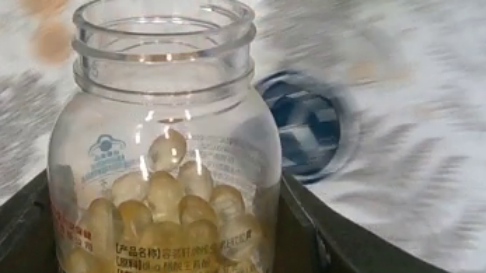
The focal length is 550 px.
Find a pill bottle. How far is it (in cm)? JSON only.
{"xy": [163, 170], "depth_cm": 10.0}
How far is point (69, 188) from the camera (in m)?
0.107
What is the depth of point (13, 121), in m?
0.366
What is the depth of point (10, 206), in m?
0.111
